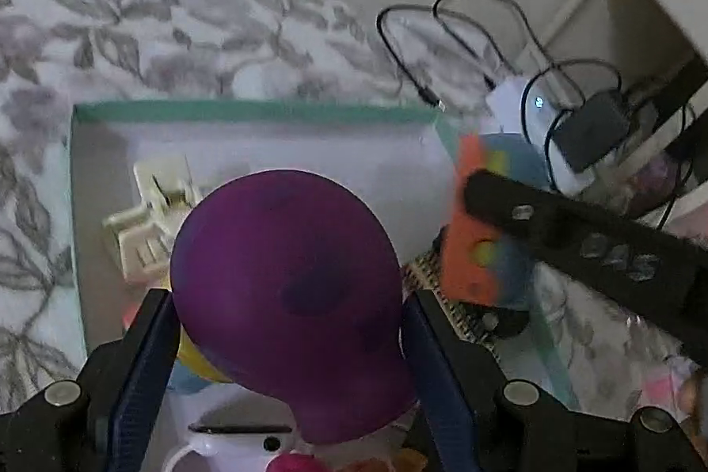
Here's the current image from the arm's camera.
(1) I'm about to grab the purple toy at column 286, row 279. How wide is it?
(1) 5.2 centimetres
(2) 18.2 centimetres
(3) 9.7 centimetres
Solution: 1
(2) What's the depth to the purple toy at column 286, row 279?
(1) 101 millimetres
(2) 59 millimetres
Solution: 1
